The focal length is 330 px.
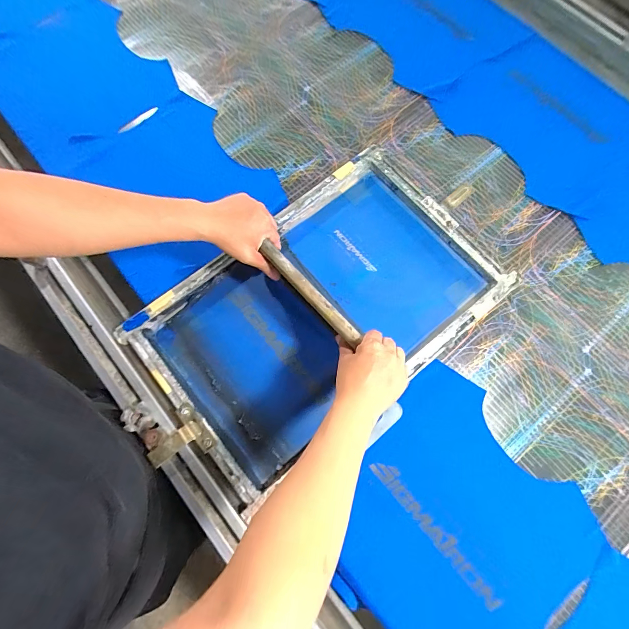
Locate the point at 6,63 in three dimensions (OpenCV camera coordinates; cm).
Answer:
(-72.2, -58.9, 78.5)

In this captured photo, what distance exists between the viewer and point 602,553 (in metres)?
0.527

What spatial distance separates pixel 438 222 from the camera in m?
0.661

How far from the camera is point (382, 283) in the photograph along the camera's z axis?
0.661 meters

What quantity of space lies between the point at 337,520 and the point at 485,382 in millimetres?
426

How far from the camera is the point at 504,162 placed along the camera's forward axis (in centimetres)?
72.4

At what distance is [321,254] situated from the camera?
656mm

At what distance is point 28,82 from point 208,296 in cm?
70.5

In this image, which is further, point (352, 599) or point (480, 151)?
point (480, 151)

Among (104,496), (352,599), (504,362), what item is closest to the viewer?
(104,496)

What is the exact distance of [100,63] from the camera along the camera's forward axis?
2.602ft

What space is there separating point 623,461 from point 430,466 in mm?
329

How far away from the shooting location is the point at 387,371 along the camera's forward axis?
16.58 inches

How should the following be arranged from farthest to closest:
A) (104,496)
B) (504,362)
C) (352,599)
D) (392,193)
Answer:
(392,193) > (504,362) > (352,599) > (104,496)

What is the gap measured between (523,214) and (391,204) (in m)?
0.279

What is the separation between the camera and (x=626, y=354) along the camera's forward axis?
2.026 feet

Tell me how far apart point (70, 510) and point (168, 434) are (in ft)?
0.891

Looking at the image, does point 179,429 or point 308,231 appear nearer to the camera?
point 179,429

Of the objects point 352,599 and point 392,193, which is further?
point 392,193

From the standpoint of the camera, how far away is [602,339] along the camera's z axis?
2.050ft

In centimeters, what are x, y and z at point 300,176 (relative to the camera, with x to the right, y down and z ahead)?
(-2.9, -29.3, 71.1)

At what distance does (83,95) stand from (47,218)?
66.1cm

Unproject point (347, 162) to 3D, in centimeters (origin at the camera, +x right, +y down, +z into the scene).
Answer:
(6.9, -32.0, 70.3)
